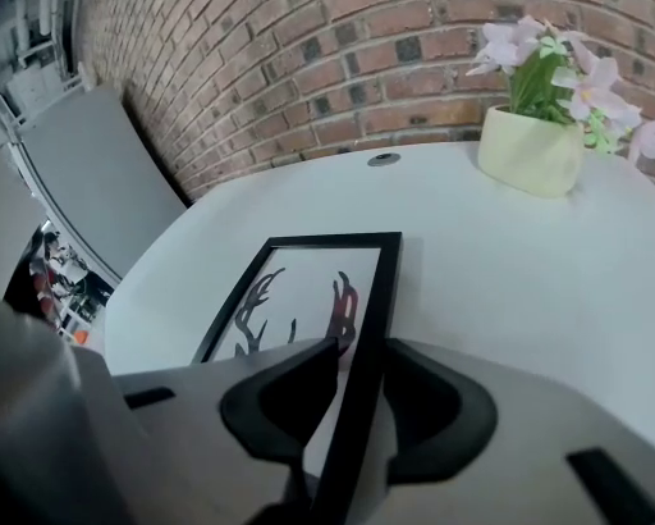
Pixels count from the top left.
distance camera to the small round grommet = 0.294 m
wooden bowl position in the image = not in frame
